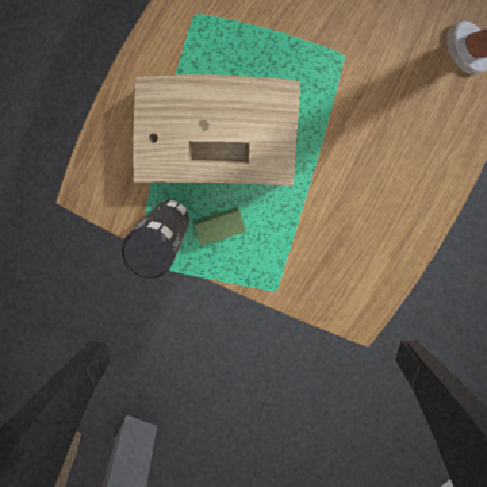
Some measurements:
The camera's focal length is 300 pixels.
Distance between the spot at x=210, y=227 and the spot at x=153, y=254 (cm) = 11.9
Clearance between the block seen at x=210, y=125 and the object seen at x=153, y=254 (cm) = 3.0
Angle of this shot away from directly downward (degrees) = 20
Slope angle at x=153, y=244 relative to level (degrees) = 1
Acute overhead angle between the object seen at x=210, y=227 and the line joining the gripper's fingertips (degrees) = 16
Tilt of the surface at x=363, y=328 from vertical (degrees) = 90
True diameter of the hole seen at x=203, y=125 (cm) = 1.3
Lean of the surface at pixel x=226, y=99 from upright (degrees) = 90
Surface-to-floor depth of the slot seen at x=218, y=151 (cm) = 4.2
